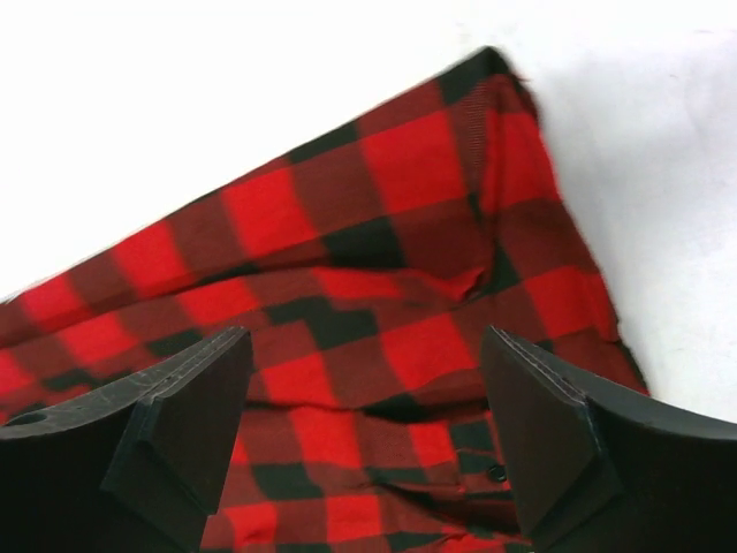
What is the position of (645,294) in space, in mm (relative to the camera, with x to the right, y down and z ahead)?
(135, 9, 216)

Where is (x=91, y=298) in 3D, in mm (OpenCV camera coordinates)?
(-163, 14, 266)

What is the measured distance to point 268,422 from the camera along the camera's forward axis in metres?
0.268

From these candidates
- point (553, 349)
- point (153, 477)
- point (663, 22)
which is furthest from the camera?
point (553, 349)

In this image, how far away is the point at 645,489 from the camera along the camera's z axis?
6.3cm

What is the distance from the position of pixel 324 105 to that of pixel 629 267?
0.165 m

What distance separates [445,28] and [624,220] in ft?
0.391

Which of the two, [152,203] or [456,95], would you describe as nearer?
[456,95]

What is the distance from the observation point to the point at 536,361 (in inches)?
4.24

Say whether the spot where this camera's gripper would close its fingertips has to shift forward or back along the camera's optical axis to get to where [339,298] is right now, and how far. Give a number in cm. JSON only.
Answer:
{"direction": "forward", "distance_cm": 7.6}

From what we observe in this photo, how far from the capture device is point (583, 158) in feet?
0.665

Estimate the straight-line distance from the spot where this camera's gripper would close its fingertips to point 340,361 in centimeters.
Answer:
10.9

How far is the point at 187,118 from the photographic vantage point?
0.230 m

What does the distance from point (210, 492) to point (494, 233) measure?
156 millimetres

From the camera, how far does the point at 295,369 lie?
0.263 meters

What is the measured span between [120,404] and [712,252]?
0.241 metres

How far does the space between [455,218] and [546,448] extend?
5.15 inches

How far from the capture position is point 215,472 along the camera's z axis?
0.117m

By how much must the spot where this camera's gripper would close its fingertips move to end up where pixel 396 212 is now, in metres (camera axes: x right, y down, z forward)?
(0.018, -0.048, 0.068)

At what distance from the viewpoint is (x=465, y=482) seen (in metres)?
0.253

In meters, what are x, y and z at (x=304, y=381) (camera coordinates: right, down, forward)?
(-0.036, 0.062, 0.262)

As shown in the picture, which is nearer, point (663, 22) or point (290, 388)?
point (663, 22)

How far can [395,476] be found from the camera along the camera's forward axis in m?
0.260

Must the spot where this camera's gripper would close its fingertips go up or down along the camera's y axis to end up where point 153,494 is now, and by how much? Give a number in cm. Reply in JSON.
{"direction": "down", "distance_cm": 2.3}

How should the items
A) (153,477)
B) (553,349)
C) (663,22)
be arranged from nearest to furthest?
(153,477) → (663,22) → (553,349)

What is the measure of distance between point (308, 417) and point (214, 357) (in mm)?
159

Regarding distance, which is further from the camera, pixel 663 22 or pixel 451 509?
pixel 451 509
